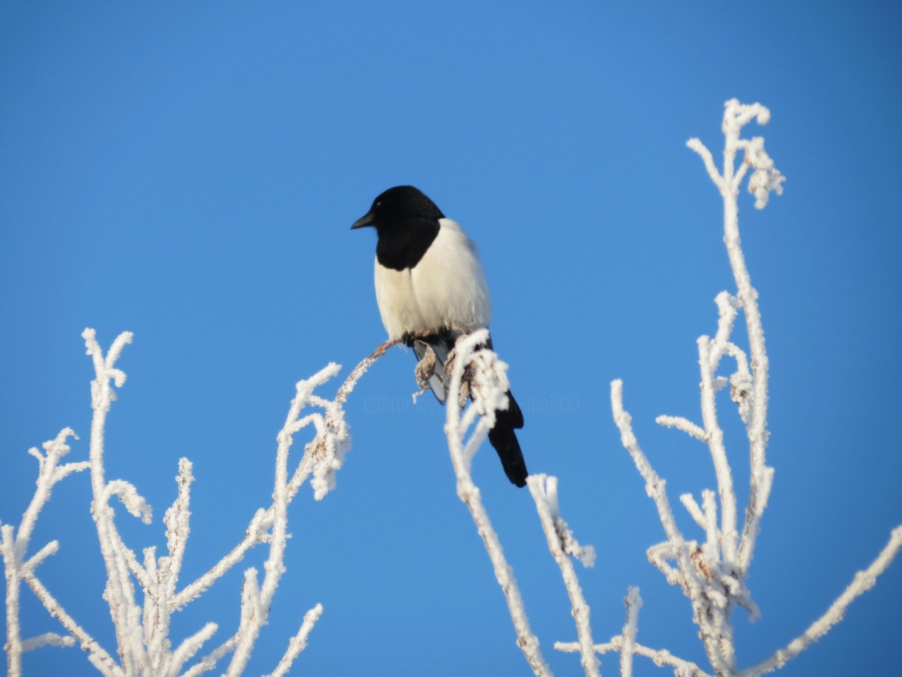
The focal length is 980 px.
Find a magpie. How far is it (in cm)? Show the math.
Position in the image: (435, 294)
Endpoints: (389, 188), (522, 484)
Span in pixels = sqrt((522 - 389)^2 + (484 - 188)^2) = 325 px
Actual span ≈ 32.0 cm
Depth = focal length * actual span / span in pixels = 980 * 32.0 / 325 = 96.5 cm
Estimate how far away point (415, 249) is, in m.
0.972
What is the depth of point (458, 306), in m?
0.952
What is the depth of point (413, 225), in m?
1.001
